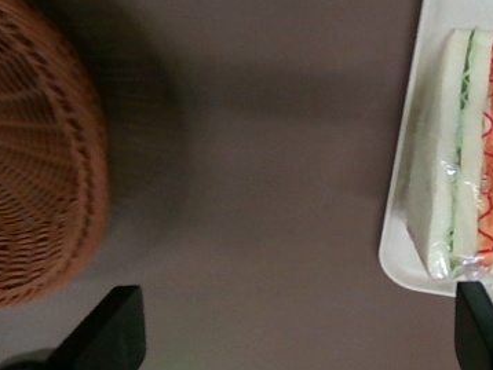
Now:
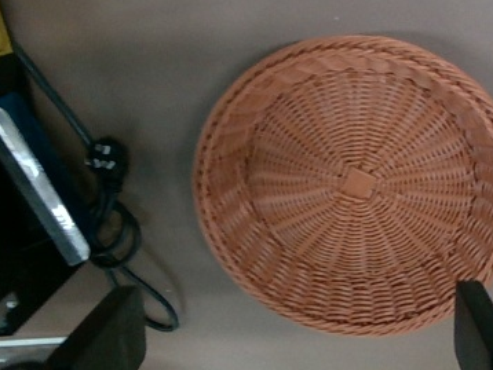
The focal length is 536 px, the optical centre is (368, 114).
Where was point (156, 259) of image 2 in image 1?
out of view
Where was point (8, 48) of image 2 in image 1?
out of view
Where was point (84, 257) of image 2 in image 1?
out of view
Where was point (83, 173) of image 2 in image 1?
out of view
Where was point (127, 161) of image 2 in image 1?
out of view
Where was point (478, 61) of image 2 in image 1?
out of view
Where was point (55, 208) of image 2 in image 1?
out of view
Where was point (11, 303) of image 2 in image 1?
out of view
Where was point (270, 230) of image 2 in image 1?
out of view
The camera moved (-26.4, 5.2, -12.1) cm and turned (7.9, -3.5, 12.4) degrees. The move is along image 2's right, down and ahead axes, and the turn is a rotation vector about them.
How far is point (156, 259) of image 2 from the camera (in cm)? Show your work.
Match in image 1: out of view, so can't triangulate
Depth by eye ≈ 56.9 cm
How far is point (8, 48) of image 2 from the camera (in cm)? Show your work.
Match in image 1: out of view, so can't triangulate
Depth by eye ≈ 48.6 cm
